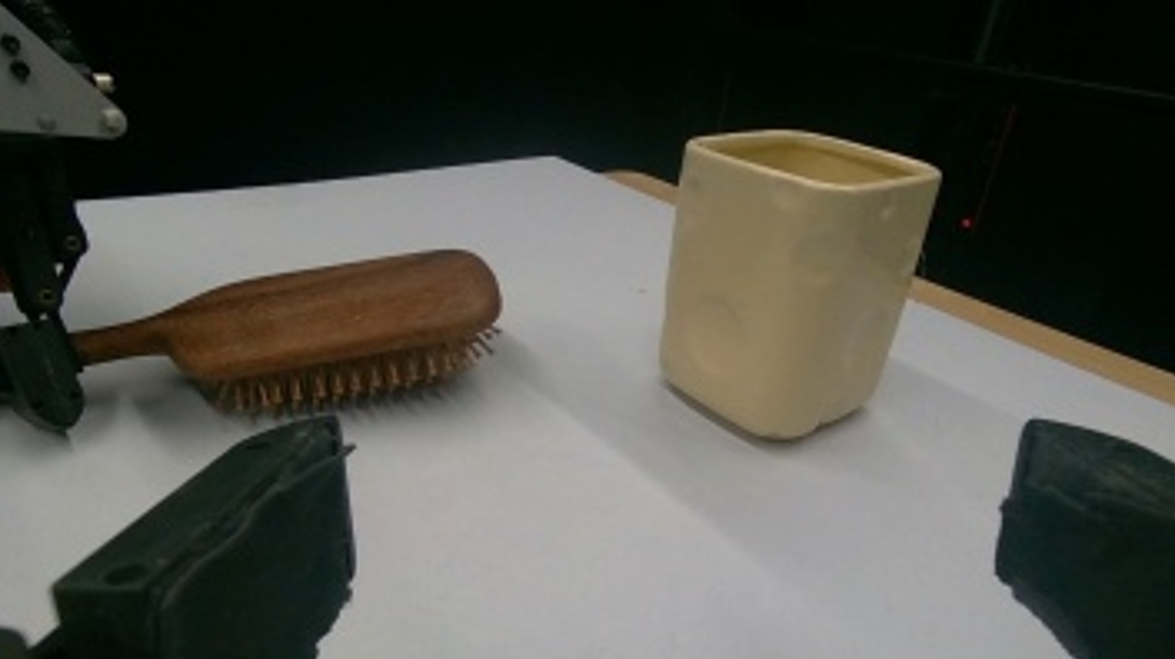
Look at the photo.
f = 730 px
Along its longest axis, the cup measures 0.137 meters.
The physical width of the cup comes out to 0.097 meters.
A string stretched from the brush located at (324, 337) to the cup located at (807, 208) would measure 0.184 meters.
The picture puts the brush at a depth of 0.276 meters.
